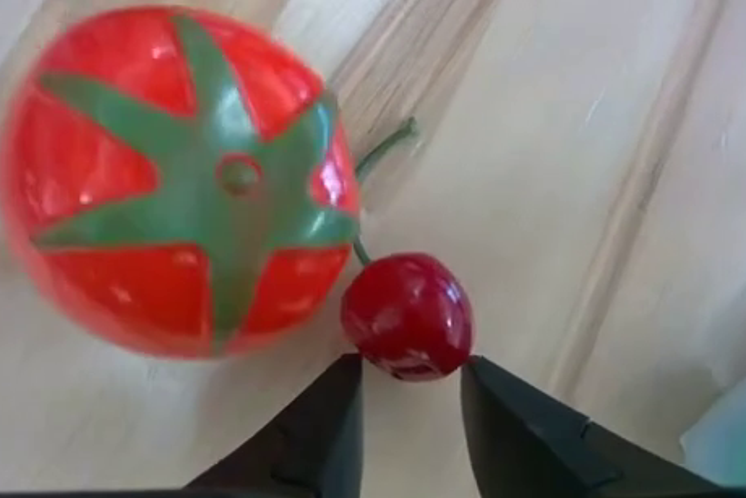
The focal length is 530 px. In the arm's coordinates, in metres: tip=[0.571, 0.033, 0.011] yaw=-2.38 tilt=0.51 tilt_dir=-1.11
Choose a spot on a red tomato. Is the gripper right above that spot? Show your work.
Red tomato: at (175, 179)
Spot straight below the gripper: (426, 376)
Offset right in the picture ≈ -0.045 m
Offset up in the picture ≈ 0.029 m
Picture right, in the arm's axes = (cos(yaw), sin(yaw)) = (cos(-2.38), sin(-2.38)) = (-0.724, -0.690)
Picture up, in the arm's axes = (-sin(yaw), cos(yaw)) = (0.690, -0.724)
Move = offset right × picture right + offset up × picture up = -0.045 × (-0.724, -0.690) + 0.029 × (0.690, -0.724) = (0.053, 0.010) m
Goal = tip + move = (0.571, 0.033) + (0.053, 0.010) = (0.624, 0.043) m
Length of the move = √(0.053² + 0.010²) = 0.054 m
Lined up (within 0.02 m)? 0.054 ≥ 0.02, so no
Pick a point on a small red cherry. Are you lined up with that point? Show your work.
Small red cherry: at (409, 315)
Spot straight below the gripper: (426, 376)
Offset right in the picture ≈ -0.005 m
Offset up in the picture ≈ 0.012 m
Picture right, in the arm's axes = (cos(yaw), sin(yaw)) = (cos(-2.38), sin(-2.38)) = (-0.724, -0.690)
Picture up, in the arm's axes = (-sin(yaw), cos(yaw)) = (0.690, -0.724)
Move = offset right × picture right + offset up × picture up = -0.005 × (-0.724, -0.690) + 0.012 × (0.690, -0.724) = (0.012, -0.005) m
Goal = tip + move = (0.571, 0.033) + (0.012, -0.005) = (0.583, 0.028) m
Length of the move = √(0.012² + (-0.005)²) = 0.013 m
Lined up (within 0.02 m)? 0.013 < 0.02, so yes
